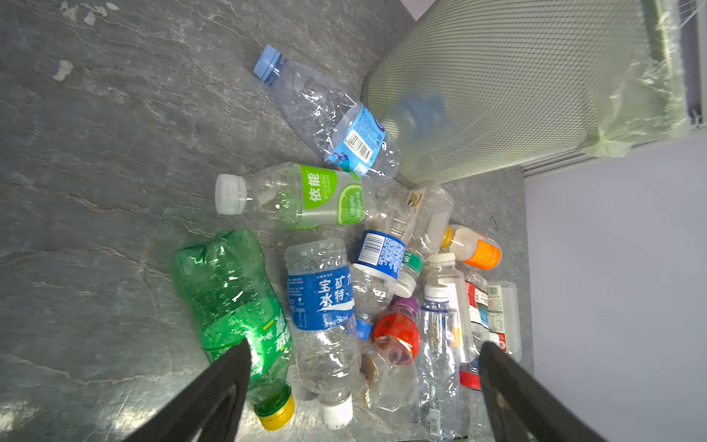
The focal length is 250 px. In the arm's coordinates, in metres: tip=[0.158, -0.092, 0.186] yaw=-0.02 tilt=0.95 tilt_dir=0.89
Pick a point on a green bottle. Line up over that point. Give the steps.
Green bottle: pixel (222, 283)
Where the gripper would land: (248, 322)
Gap right in the image: about -0.021 m
Gap up in the image: about 0.027 m
Image right, in the arm's axes = (cos(yaw), sin(yaw)) = (cos(-0.02), sin(-0.02)) = (1.000, -0.020)
Image up, in the arm's axes = (-sin(yaw), cos(yaw)) = (0.020, 1.000)
Move = gap right * image right + gap up * image up = -0.021 * (1.000, -0.020) + 0.027 * (0.020, 1.000) = (-0.020, 0.027) m
New position = tip + move = (0.158, -0.092) + (-0.020, 0.027) = (0.138, -0.065) m
Distance to move = sqrt((-0.020)^2 + 0.027^2) = 0.034 m
Lined up before the move (within 0.02 m)? 0.034 >= 0.02, so no
